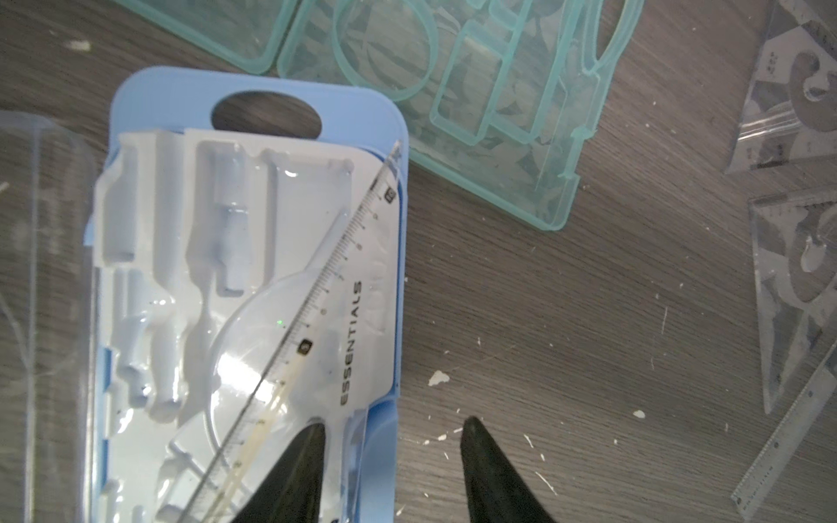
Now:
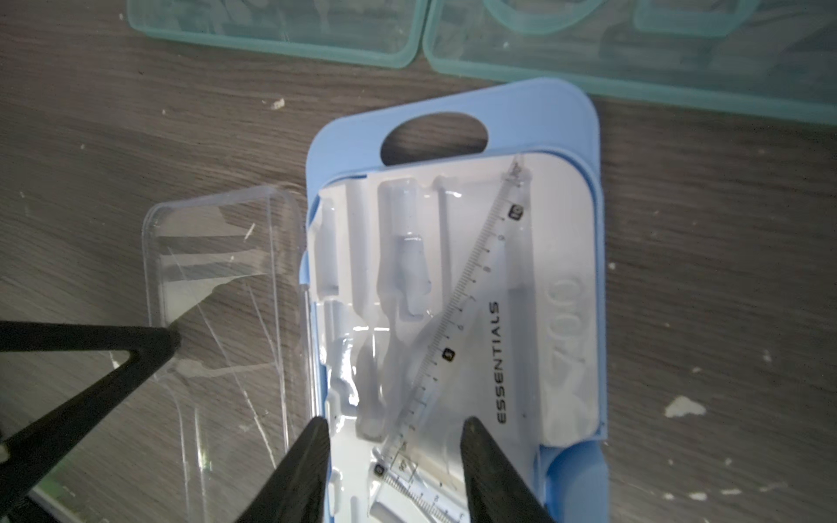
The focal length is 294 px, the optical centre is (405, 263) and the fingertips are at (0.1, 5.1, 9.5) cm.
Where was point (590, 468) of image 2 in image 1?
[387, 421]
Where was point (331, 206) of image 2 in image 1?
[135, 157]
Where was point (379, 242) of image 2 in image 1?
[194, 206]
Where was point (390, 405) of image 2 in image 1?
[196, 391]
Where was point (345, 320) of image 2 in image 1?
[142, 294]
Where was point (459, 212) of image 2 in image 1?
[288, 191]
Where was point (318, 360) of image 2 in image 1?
[102, 341]
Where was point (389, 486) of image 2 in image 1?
[189, 482]
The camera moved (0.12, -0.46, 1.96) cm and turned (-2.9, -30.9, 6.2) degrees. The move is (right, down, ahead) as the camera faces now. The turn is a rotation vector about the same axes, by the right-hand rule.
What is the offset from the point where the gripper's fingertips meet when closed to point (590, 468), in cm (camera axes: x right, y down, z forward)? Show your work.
Same point in image 1: (387, 421)
Lens distortion: small
Corrected for the turn = (387, 421) rotated by (2.9, 30.9, -6.2) degrees = (575, 414)
Shift in y = 414 - 468 = -54 px
Pixels from centre = 414 - 263 = 151 px
Depth = (focal length * move down - pixels from centre * move ahead) / shift = (294 * (-0.46) - 151 * 1.96) / (-54) = (-135.24 - 295.96) / (-54) = -431.2 / (-54) = 8.0 cm
Right of the camera ≈ 5.1 cm
Down from the camera ≈ 5.2 cm
From the fingertips = (right, down, depth) - fingertips = (5.1, 5.2, 8.0) - (0.1, 5.1, 9.5) = (5.0, 0.1, -1.5) cm
Between the fingers? no
